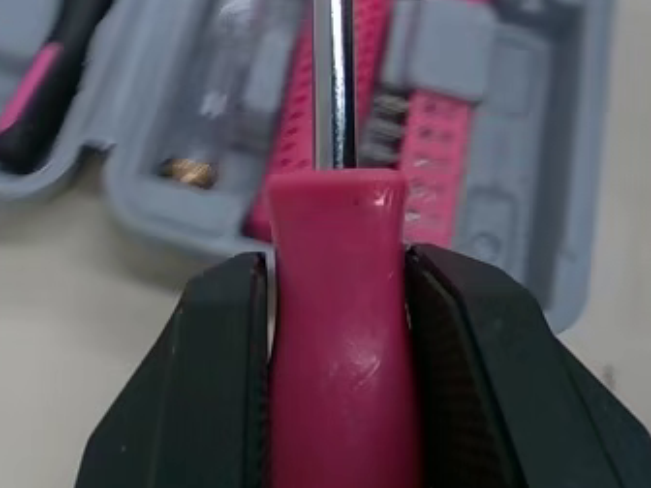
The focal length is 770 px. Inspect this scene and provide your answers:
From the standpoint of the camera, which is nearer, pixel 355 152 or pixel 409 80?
pixel 355 152

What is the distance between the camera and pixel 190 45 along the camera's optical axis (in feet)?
0.647

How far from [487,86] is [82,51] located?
0.355 feet

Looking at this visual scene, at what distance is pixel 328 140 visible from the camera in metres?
0.106

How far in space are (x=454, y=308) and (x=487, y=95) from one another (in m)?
0.146

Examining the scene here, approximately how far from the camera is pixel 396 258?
92 mm

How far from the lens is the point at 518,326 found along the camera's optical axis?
7.5cm

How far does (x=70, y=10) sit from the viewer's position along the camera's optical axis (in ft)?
0.641

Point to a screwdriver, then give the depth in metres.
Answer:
(336, 378), 0.085 metres

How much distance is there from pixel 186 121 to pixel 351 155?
98mm

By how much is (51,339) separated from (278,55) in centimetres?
9.5

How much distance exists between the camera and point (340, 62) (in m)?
0.106

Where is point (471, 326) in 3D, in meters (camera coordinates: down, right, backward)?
(0.008, 0.014, -0.075)

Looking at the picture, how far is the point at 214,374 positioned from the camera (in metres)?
0.070

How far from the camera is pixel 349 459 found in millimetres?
83

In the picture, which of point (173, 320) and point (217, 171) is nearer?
point (173, 320)

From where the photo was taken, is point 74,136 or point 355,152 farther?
point 74,136

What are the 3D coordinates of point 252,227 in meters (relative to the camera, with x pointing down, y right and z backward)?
(-0.004, -0.018, -0.187)
